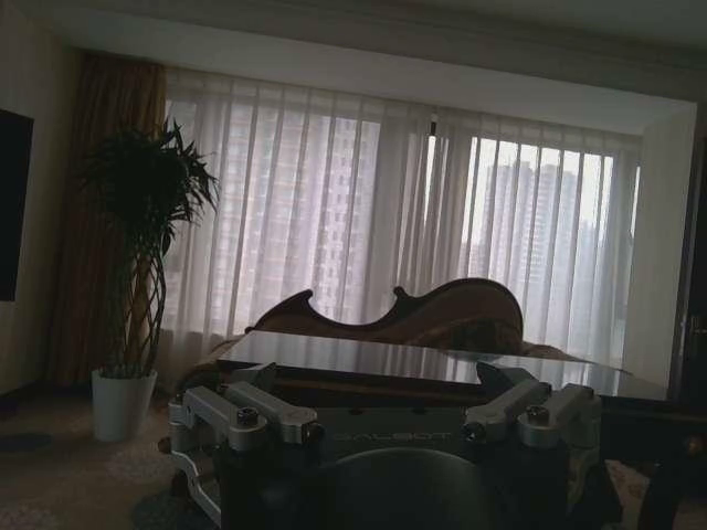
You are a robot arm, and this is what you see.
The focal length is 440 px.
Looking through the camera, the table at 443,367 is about 1.10 m away.
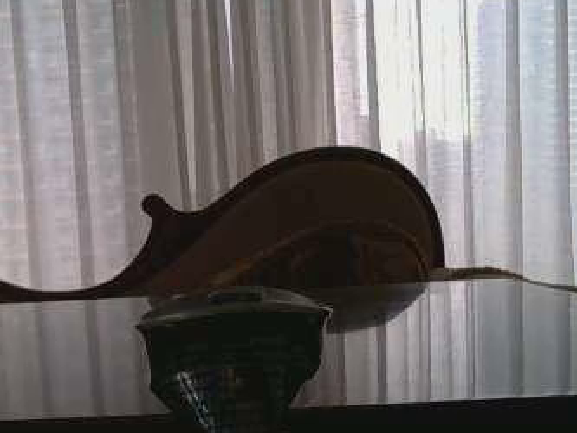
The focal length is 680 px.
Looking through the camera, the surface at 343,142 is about 2.59 m away.
